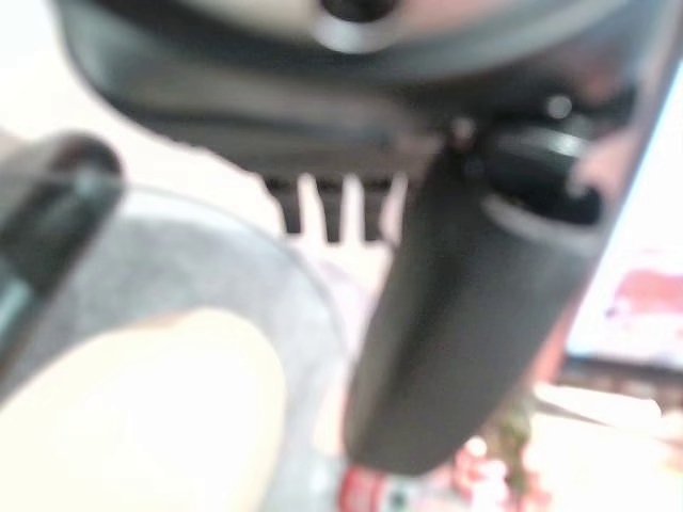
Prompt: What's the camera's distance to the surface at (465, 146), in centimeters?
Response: 5.0 cm

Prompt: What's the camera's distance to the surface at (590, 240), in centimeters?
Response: 5.0 cm

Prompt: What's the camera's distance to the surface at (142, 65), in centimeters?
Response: 4.5 cm

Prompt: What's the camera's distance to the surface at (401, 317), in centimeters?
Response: 6.4 cm

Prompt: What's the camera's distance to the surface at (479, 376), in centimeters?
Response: 6.5 cm

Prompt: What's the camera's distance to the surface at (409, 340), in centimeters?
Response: 6.3 cm

